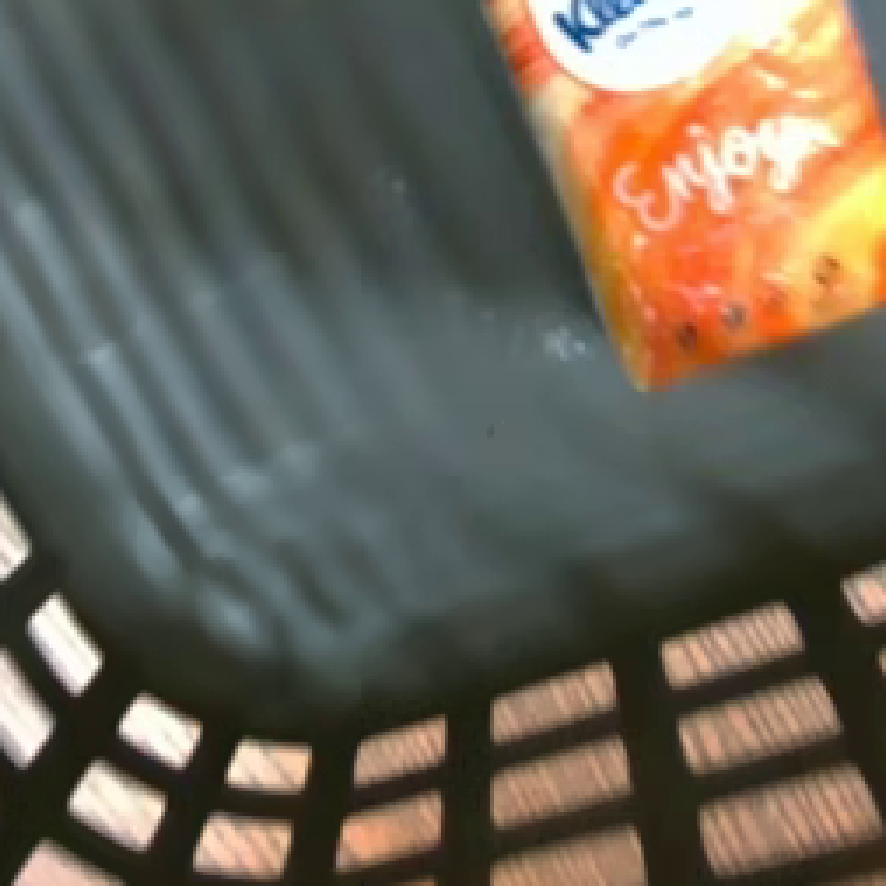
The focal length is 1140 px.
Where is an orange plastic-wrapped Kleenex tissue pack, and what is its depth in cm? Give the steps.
Position in the image: (677, 33)
Endpoints: (556, 178), (861, 63)
Span in the image = √((861 − 556)² + (178 − 63)²) = 326 px
Real span ≈ 5.1 cm
Depth = focal length × real span / span in the image = 1140 × 5.1 / 326 = 17.8 cm
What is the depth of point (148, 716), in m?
0.244
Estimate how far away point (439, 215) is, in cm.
22.1
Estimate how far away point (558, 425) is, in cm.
23.1
